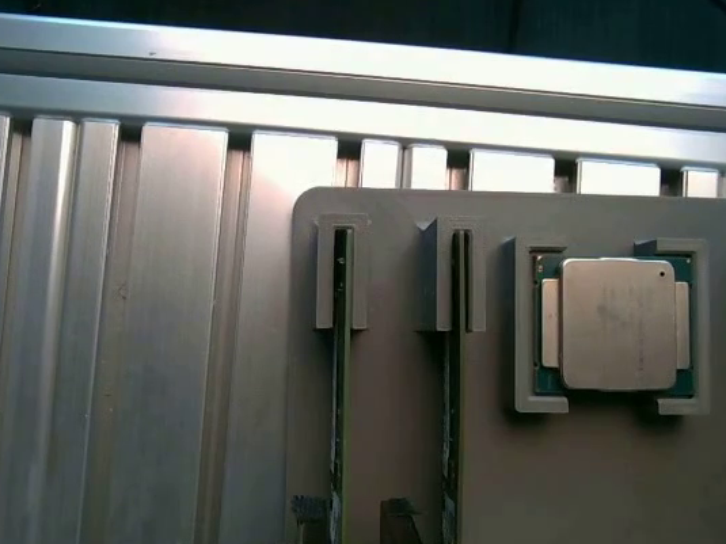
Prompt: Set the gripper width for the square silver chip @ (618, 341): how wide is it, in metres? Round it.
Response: 0.04 m

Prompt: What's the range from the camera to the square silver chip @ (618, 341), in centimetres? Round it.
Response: 17 cm

